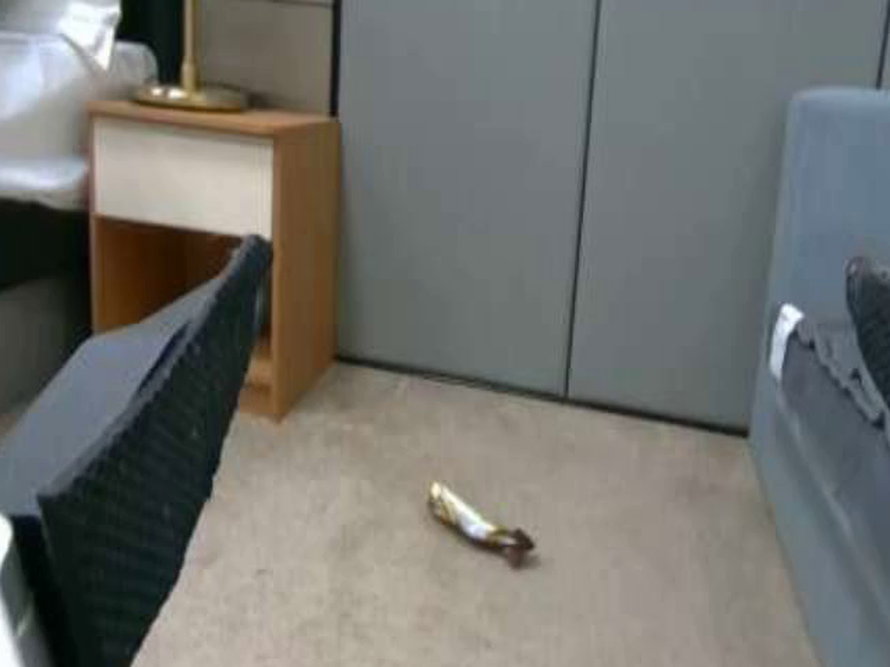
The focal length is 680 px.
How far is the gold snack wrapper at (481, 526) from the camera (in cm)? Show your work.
Real size ~ 17.4 cm
Edge pixels: (428, 495), (527, 553)
Size in the image = sqrt((527 - 428)**2 + (553 - 495)**2) = 115 px
Depth = focal length * real size / size in the image = 680 * 17.4 / 115 = 102.9 cm
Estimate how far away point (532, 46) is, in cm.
140.3
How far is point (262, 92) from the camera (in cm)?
151.4
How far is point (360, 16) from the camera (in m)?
1.448
